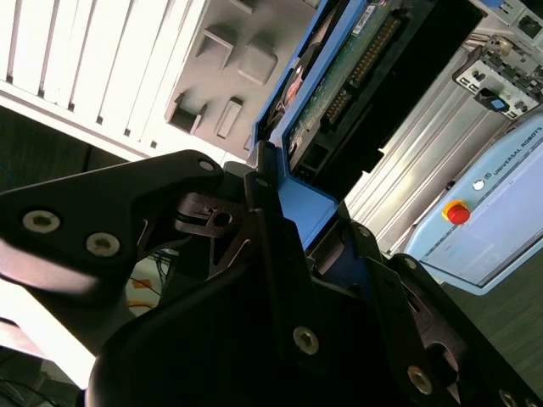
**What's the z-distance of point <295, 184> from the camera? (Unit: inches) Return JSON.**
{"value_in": 5.1}

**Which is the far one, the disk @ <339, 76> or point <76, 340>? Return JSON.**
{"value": "disk @ <339, 76>"}

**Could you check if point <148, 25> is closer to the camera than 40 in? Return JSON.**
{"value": true}

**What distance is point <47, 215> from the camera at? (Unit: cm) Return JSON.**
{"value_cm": 6.9}

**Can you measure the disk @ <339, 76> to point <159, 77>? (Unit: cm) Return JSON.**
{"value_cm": 37.9}

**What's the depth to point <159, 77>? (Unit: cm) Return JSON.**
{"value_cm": 44.4}

